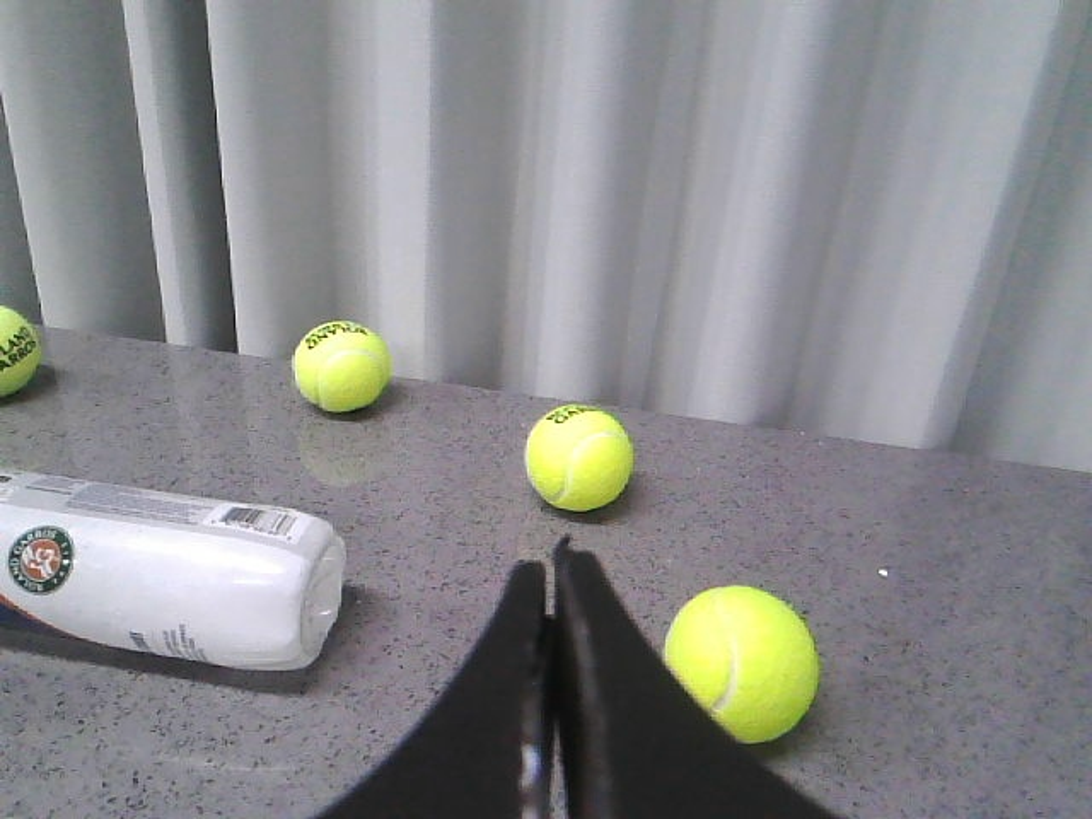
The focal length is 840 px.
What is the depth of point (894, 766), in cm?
37.5
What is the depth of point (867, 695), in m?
0.412
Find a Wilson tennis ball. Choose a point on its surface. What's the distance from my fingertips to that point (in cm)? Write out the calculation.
Where the fingertips would meet: at (562, 620), depth ≈ 11.7 cm
Wilson tennis ball: at (343, 359), depth ≈ 59.0 cm
Ahead = object depth − fingertip depth = 59.0 − 11.7 = 47.3 cm
Right of the fingertips ≈ -14.1 cm
Down from the fingertips ≈ -5.3 cm
Straight-line distance = √(ahead² + right² + down²) = √(47.3² + (-14.1)² + (-5.3)²) = 49.6 cm
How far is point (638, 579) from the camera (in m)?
0.478
